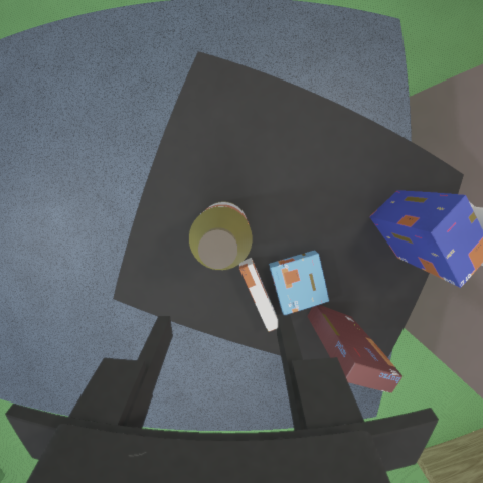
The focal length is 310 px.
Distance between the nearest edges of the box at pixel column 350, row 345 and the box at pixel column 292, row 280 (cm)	0.5
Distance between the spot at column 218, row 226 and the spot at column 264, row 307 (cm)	15.8
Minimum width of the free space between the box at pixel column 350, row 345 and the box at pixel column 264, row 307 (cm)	4.2
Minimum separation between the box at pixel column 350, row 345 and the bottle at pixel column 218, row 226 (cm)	13.1
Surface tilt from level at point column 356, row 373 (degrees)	1
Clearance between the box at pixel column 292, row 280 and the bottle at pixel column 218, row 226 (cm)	4.7
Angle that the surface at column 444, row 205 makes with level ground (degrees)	90
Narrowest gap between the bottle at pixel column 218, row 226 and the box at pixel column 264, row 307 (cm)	2.3
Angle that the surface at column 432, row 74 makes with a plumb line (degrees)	90
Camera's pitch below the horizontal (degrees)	80
